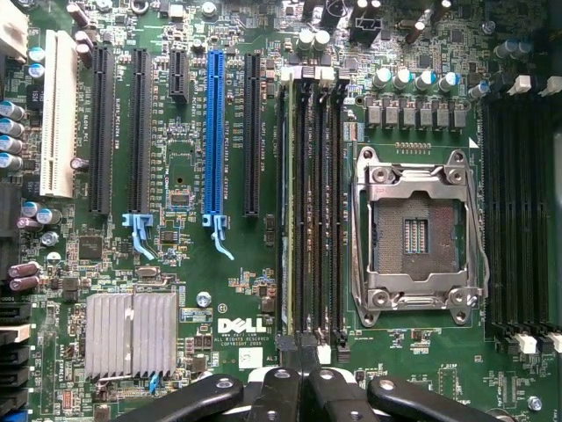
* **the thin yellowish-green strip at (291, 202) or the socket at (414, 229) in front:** The thin yellowish-green strip.
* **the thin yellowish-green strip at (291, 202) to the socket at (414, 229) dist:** 8.2 centimeters.
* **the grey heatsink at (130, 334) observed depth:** 18.4 centimeters.
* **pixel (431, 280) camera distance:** 20.1 centimeters.
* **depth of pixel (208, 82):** 19.1 centimeters.
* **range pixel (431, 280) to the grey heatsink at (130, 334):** 17.1 centimeters.
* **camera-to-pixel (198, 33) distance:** 20.1 centimeters.
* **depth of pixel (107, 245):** 19.1 centimeters.
